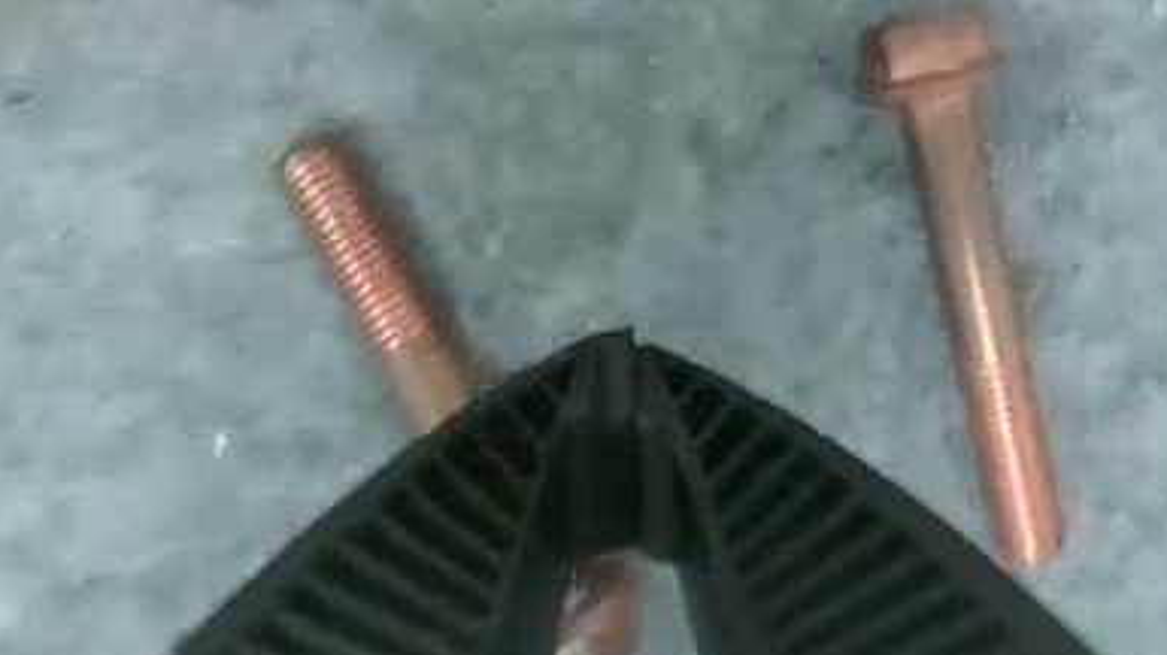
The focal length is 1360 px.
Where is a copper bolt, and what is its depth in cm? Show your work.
Pixel: (926, 65)
Opposite edges: (923, 18), (994, 535)
Size in pixels = √((994 − 923)² + (535 − 18)²) = 522 px
True size ≈ 7.2 cm
Depth = focal length × true size / size in pixels = 1360 × 7.2 / 522 = 18.8 cm
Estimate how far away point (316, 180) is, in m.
0.170
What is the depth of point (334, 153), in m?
0.172
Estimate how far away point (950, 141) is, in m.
0.178
